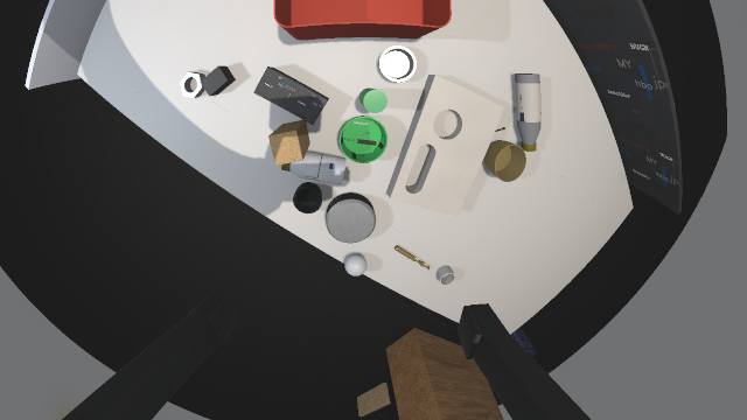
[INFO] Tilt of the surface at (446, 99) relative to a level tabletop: 0°
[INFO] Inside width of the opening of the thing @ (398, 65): 4.7 centimetres
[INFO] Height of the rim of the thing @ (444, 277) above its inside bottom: 2.4 centimetres
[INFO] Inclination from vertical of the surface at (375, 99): 90°
